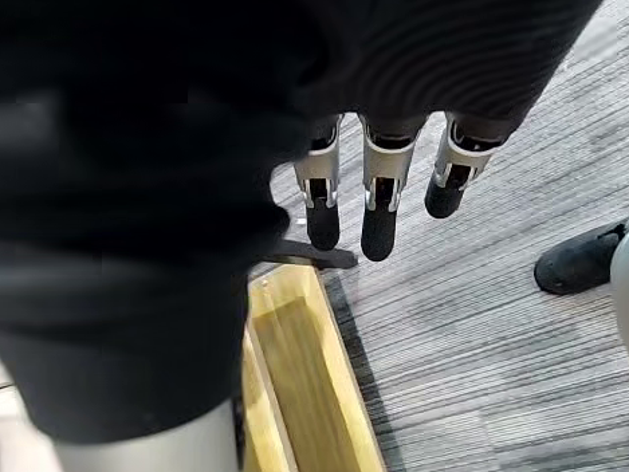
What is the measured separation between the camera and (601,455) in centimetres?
43.5

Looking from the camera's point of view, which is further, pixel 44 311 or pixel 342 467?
pixel 342 467

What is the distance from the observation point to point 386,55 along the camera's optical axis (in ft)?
0.236

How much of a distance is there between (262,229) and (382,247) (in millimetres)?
127

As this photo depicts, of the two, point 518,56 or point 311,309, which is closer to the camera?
point 518,56

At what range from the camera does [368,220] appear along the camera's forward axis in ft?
0.572

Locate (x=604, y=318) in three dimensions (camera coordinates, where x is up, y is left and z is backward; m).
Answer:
(-0.099, -0.348, -0.449)

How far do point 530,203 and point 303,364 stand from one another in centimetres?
36.9

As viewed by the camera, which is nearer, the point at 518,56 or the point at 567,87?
the point at 518,56

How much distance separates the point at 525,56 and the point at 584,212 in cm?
49.5

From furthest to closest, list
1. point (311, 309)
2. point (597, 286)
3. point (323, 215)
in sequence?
point (311, 309) > point (597, 286) > point (323, 215)

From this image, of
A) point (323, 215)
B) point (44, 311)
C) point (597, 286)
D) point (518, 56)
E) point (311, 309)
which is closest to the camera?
point (44, 311)

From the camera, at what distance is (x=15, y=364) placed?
0.055 m

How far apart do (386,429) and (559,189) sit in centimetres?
41.7

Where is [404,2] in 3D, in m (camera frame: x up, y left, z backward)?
(0.034, -0.013, -0.061)

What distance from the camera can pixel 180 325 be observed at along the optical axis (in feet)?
0.188

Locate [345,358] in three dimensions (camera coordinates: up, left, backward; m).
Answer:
(-0.174, -0.043, -0.551)

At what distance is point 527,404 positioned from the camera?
48.2 centimetres

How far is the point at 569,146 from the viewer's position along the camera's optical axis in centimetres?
49.0

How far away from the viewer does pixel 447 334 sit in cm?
54.7

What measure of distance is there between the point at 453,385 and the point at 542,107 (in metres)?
0.389

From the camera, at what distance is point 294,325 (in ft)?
1.817

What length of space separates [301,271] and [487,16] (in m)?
0.529
